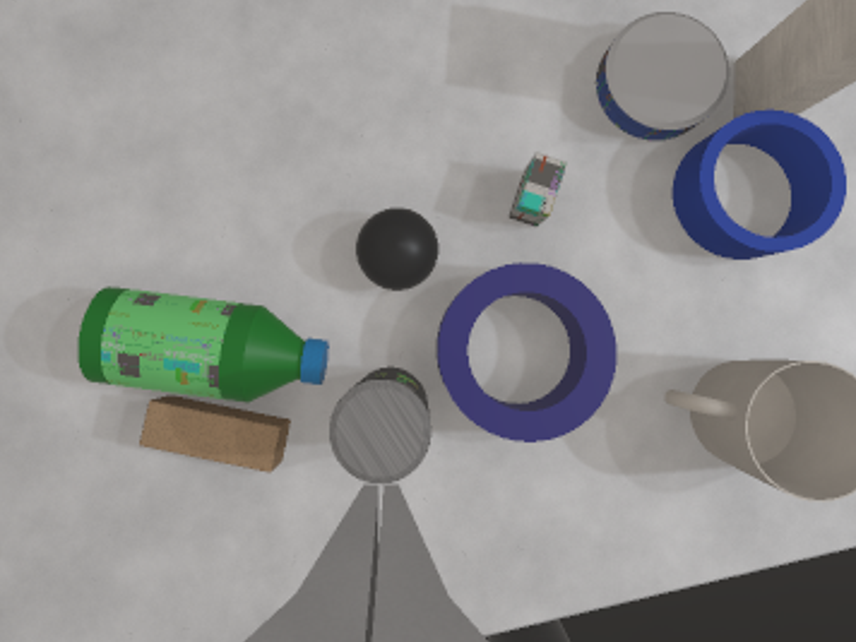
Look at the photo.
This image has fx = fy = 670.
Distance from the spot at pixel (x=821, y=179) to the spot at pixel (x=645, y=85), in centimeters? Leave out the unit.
13
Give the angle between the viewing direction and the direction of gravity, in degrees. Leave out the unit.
1
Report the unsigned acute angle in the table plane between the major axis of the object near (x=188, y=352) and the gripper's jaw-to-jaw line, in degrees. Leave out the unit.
6
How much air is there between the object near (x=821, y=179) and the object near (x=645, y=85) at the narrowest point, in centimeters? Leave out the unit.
1
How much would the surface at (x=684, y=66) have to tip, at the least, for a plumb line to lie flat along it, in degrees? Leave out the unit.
90
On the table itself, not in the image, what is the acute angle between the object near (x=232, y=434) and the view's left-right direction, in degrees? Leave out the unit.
11
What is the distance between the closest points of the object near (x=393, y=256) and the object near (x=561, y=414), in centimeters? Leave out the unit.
2
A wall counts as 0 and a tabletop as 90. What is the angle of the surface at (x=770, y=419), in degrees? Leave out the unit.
90
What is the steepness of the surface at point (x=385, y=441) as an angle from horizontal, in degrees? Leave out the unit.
0
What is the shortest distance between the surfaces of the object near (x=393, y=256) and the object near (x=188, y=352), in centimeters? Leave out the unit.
5
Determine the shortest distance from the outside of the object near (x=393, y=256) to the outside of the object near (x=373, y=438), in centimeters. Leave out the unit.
5
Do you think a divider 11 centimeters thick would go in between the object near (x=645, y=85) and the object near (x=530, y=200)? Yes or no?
No
